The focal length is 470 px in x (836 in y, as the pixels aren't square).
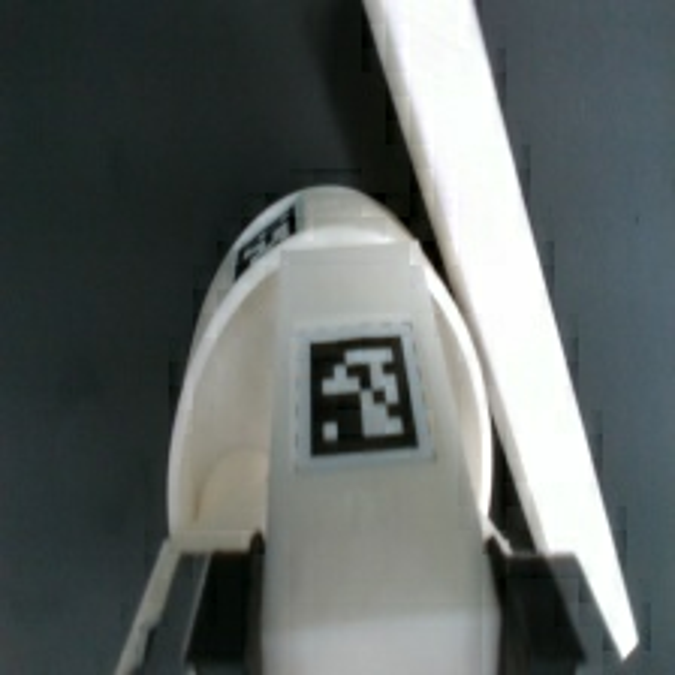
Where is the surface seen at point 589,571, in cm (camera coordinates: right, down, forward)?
(8.8, 4.8, 17.1)

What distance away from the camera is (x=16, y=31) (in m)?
0.14

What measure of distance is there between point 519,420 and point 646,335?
7.4 cm

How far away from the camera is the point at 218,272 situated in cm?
15.9

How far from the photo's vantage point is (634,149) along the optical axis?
6.75 inches

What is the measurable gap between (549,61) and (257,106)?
9.8 centimetres

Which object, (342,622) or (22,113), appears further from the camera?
(22,113)

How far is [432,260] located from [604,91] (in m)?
0.07

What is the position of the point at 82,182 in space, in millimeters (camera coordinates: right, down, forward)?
(-81, -27, 150)

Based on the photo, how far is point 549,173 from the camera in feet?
0.56

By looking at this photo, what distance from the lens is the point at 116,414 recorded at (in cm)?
16.7

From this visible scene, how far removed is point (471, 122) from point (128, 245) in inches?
4.31

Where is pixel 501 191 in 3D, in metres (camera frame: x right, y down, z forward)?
(0.045, -0.022, 0.135)

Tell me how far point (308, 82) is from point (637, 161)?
11.9cm

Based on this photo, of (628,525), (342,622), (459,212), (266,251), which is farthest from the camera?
(628,525)

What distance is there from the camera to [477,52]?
12.6 cm

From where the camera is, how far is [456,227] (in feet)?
0.45

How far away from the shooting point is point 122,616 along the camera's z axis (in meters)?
0.18

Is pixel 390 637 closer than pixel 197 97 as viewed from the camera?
Yes

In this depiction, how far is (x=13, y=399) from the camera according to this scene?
0.16 m

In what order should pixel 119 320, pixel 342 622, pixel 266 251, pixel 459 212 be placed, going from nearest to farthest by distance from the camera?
pixel 342 622 < pixel 266 251 < pixel 459 212 < pixel 119 320

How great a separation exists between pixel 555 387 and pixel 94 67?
0.15 m
